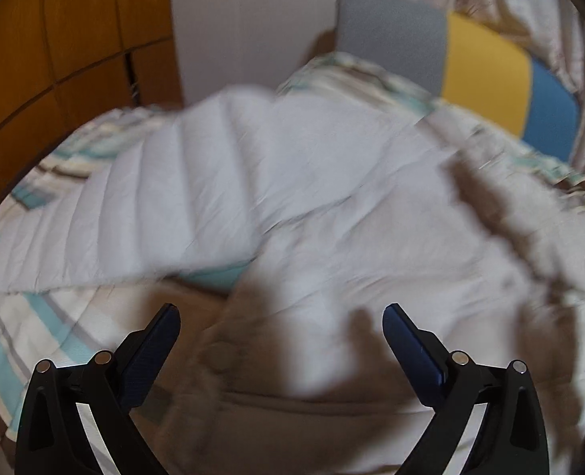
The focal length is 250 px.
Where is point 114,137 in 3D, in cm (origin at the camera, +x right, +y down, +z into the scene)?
(-29.8, -17.0, 31.2)

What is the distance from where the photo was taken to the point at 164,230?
6.39 inches

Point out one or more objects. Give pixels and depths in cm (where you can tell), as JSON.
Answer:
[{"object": "large white quilted jacket", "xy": [322, 195], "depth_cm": 17.6}, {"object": "orange wooden wardrobe", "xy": [41, 62]}]

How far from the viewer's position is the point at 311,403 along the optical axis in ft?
0.348

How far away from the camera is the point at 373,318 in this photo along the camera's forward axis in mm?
135

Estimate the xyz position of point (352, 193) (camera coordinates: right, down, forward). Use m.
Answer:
(0.045, -0.033, 0.179)

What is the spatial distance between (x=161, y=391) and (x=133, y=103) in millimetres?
1326

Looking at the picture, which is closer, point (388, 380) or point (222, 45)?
point (388, 380)

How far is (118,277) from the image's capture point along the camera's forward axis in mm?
154

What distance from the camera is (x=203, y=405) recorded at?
10.0cm

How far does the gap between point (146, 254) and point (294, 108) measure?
0.593 ft

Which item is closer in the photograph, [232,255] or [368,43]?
[232,255]

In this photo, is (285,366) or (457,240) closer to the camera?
(285,366)

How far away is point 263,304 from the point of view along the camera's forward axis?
0.457 ft

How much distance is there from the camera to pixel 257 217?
16.6cm

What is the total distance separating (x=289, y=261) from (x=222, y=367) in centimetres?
7.8

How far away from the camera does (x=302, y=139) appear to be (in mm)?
197

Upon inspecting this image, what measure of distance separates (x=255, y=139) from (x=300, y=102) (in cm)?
8.1
